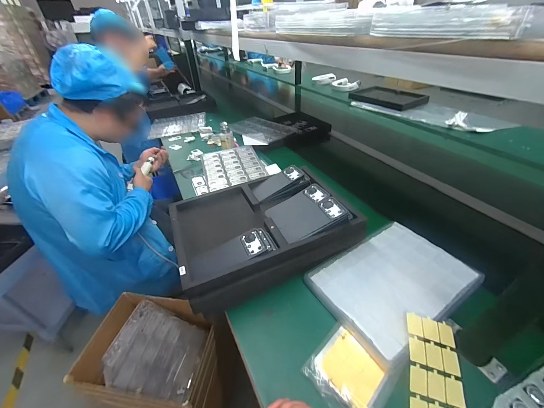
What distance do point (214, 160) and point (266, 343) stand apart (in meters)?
0.741

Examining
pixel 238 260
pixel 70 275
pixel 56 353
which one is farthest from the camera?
pixel 56 353

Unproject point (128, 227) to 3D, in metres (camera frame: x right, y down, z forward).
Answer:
(-0.469, 0.077, 0.773)

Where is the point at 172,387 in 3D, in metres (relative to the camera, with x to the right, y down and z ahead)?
(-0.321, 0.595, 0.768)

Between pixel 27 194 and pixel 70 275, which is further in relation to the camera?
pixel 70 275

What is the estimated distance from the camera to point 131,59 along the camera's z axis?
1.607 metres

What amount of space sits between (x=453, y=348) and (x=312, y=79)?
221.1 cm

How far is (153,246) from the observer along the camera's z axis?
37.32 inches

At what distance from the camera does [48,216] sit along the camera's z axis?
697 millimetres

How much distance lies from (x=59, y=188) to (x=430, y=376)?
3.043 ft

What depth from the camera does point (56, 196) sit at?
637 mm

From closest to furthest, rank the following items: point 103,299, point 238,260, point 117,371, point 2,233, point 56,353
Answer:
1. point 238,260
2. point 117,371
3. point 103,299
4. point 56,353
5. point 2,233

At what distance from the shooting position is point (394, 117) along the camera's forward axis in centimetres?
139.3

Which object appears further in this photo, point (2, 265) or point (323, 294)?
point (2, 265)

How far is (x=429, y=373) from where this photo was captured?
38.4 centimetres

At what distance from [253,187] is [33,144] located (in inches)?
24.28

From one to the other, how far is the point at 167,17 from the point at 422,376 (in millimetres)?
2545

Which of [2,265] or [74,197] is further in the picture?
[2,265]

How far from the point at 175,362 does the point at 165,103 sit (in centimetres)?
155.5

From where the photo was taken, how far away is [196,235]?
1.847ft

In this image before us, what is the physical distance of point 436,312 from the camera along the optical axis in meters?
0.445

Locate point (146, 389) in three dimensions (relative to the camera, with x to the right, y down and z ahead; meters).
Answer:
(-0.392, 0.582, 0.743)

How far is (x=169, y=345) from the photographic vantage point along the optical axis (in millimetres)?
832
